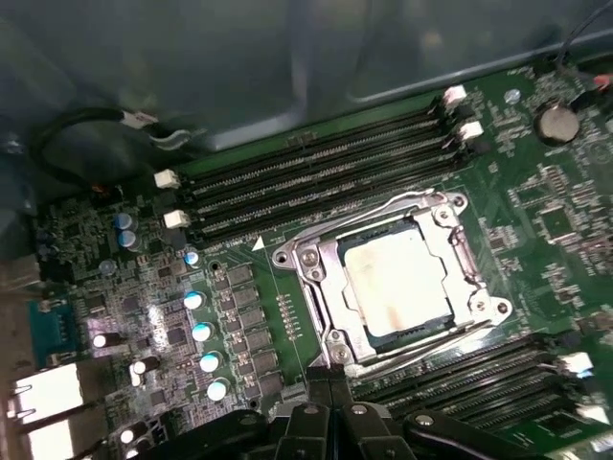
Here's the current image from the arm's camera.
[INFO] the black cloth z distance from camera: not found
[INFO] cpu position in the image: <398, 284>
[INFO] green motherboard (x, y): <536, 210>
